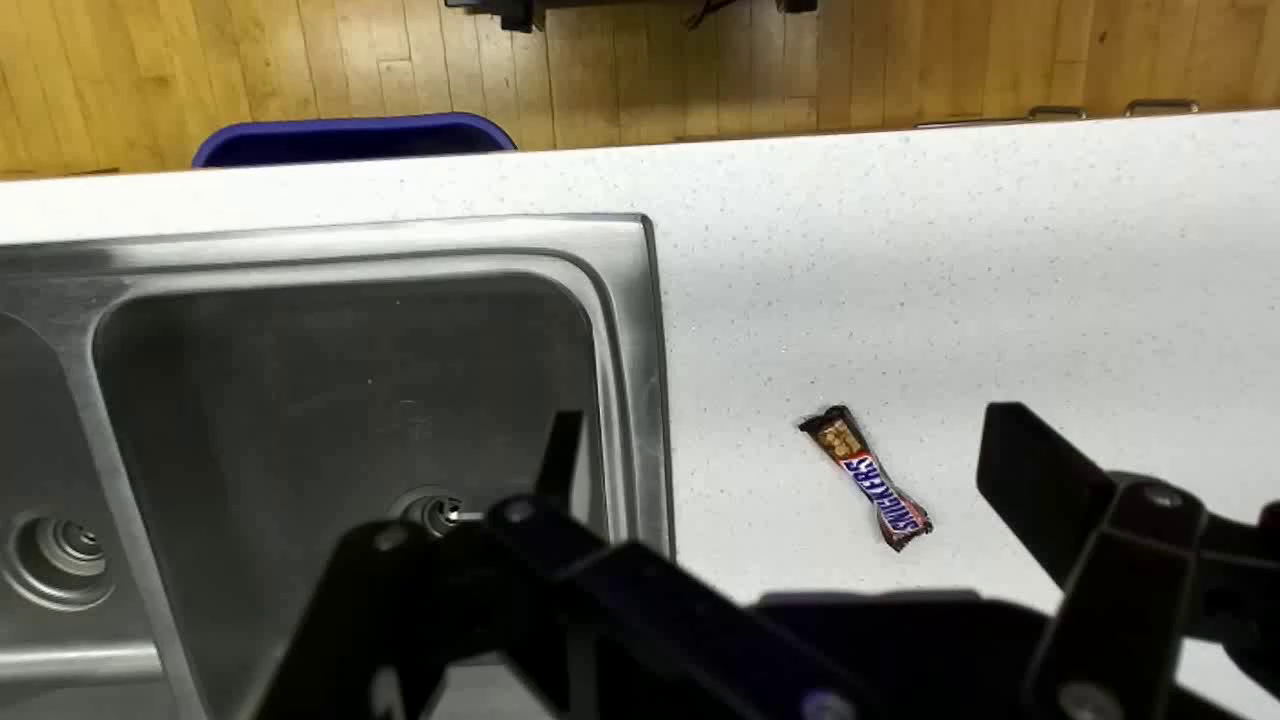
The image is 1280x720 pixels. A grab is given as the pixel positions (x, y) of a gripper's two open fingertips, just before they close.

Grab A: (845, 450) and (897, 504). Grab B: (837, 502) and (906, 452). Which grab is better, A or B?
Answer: B

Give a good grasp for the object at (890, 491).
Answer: [[849, 491], [894, 462]]

